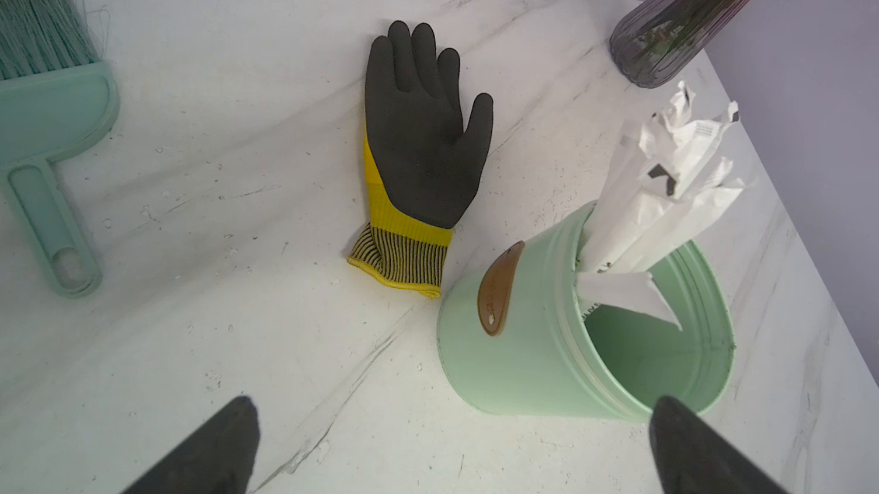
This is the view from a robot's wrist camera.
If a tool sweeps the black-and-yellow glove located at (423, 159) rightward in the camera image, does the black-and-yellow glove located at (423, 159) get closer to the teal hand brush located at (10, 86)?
no
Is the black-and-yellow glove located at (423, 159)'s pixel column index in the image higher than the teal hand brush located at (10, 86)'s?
yes
